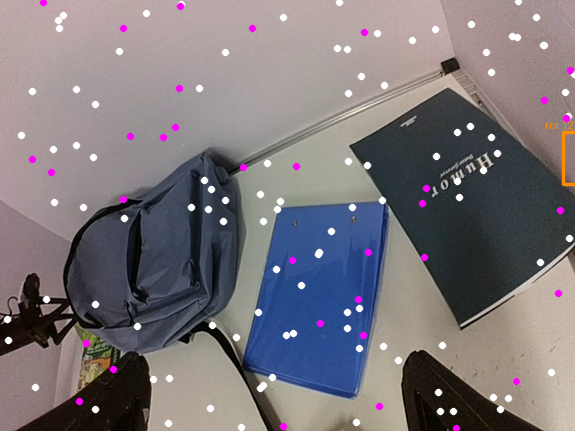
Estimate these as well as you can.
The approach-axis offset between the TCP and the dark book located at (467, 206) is nineteen centimetres.
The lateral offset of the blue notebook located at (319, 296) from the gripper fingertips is four centimetres right.
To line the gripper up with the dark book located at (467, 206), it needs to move nineteen centimetres right.
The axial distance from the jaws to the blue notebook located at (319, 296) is twenty-two centimetres.
